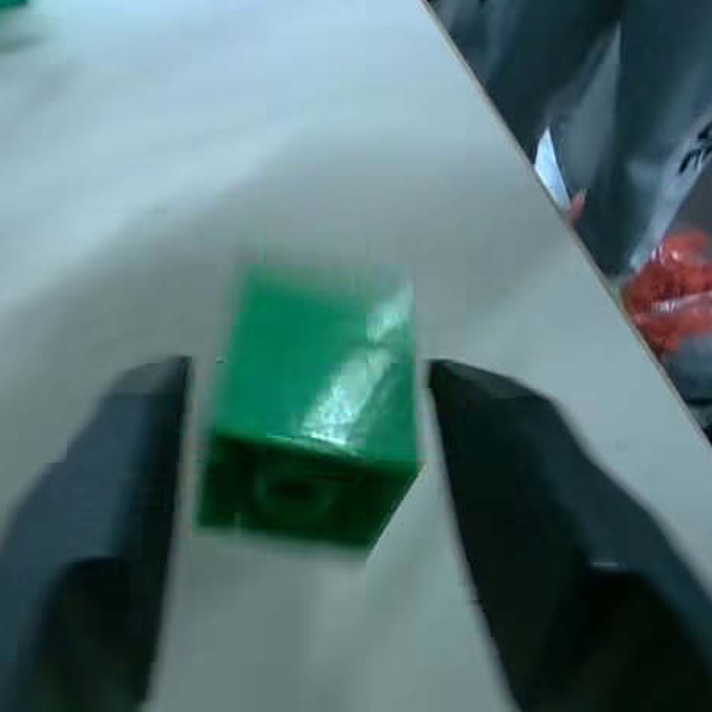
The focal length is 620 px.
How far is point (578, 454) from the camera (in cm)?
7.3
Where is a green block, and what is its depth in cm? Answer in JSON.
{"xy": [313, 443], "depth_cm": 9.1}
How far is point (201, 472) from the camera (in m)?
0.096
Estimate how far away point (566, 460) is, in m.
0.072
